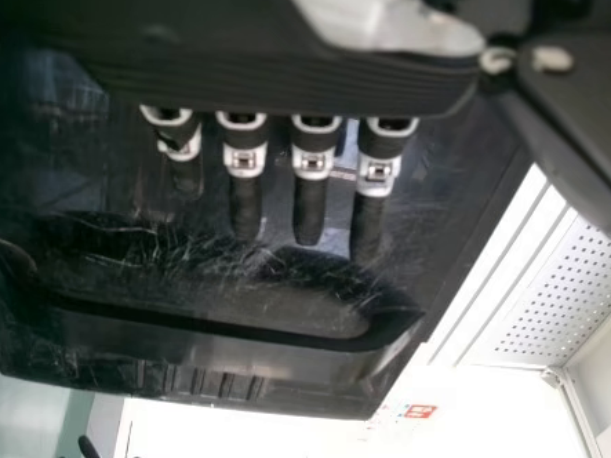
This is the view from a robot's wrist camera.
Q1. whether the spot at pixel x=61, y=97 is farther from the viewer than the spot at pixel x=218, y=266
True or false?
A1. false

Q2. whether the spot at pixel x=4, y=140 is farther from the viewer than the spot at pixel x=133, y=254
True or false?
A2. false

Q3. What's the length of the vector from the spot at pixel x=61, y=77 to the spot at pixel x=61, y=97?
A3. About 0.8 centimeters.

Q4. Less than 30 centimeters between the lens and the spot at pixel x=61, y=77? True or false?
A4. true

